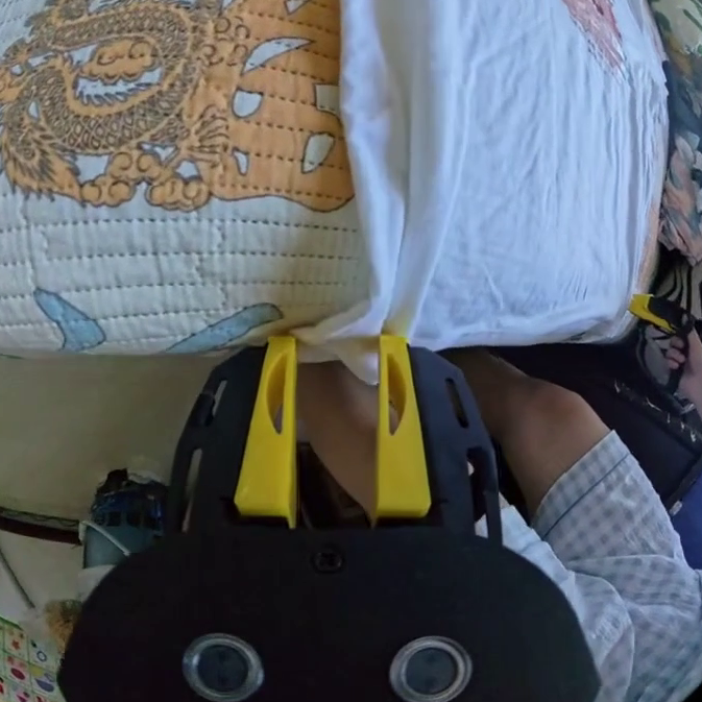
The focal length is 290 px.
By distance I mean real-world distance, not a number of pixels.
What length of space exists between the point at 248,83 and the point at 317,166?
1.64 inches

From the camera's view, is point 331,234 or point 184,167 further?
point 331,234

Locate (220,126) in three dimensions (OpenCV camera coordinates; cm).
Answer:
(-4.4, -7.6, 7.6)

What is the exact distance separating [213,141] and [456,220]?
0.115 m

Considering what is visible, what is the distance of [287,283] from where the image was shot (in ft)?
0.382

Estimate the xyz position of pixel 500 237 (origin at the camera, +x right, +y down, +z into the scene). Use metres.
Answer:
(0.088, -0.064, 0.150)

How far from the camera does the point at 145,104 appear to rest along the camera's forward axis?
6.0 centimetres

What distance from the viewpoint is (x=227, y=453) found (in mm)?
72

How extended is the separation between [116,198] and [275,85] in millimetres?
70

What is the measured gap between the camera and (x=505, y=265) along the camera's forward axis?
0.533 ft

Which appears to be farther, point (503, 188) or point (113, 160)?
point (503, 188)

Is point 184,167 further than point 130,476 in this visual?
No

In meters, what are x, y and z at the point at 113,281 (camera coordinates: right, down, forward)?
(-0.085, -0.024, 0.081)

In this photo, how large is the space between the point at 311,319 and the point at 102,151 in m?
0.109

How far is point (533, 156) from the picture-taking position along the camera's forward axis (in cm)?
13.4

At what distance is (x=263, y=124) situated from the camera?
0.082m

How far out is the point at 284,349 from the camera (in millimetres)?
106

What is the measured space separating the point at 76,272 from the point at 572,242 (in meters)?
0.301

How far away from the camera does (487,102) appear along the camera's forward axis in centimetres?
10.8

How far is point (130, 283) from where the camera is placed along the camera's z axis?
8.5 centimetres

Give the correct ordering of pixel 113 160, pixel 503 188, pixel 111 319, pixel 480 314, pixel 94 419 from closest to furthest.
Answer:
pixel 113 160 < pixel 111 319 < pixel 503 188 < pixel 480 314 < pixel 94 419

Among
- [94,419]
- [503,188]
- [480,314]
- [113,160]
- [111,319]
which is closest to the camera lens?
[113,160]

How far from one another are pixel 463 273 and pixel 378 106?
9.7cm
